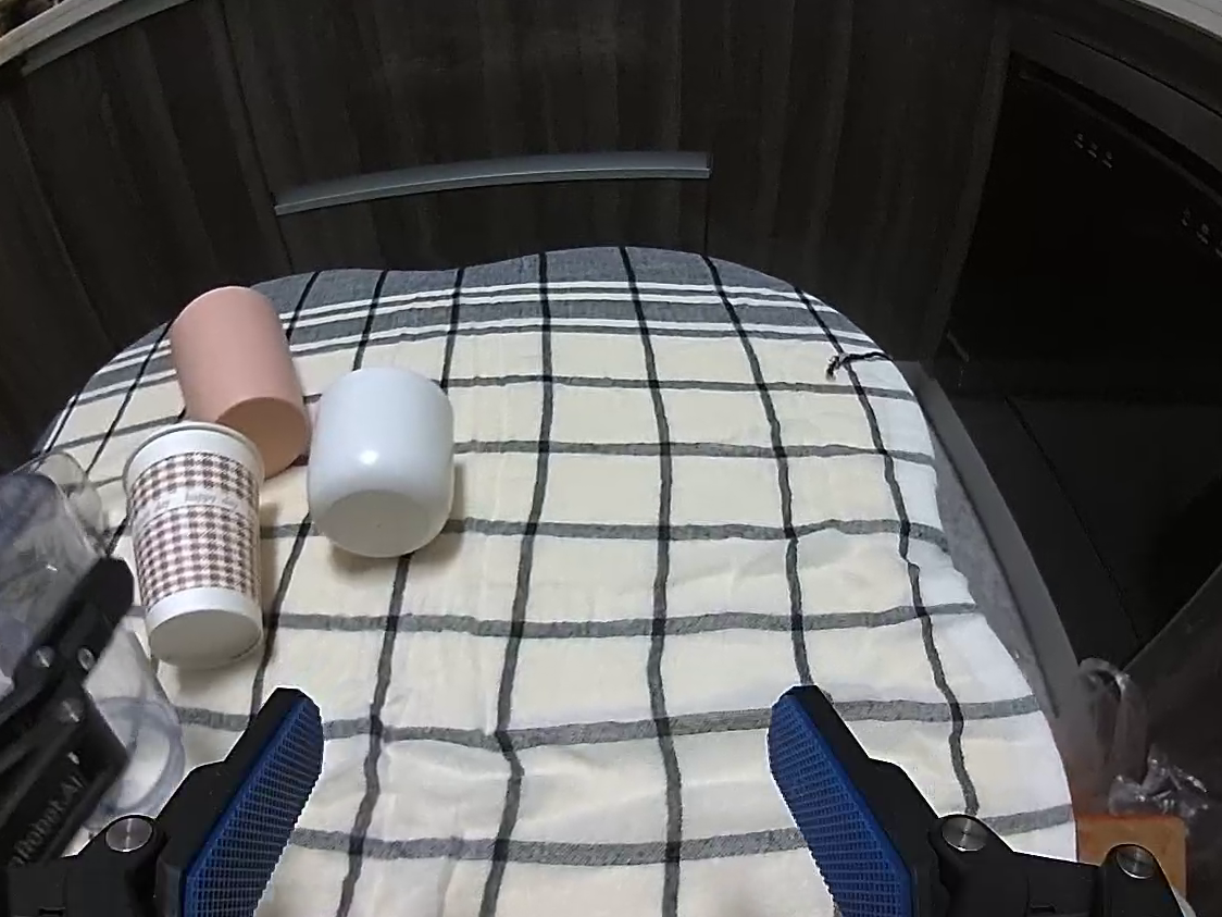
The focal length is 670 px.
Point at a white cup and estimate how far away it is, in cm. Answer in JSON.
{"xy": [381, 480], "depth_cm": 26.7}
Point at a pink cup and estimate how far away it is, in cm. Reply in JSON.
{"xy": [229, 342], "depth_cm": 33.2}
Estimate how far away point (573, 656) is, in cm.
26.7
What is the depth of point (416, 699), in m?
0.26
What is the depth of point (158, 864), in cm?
6.5
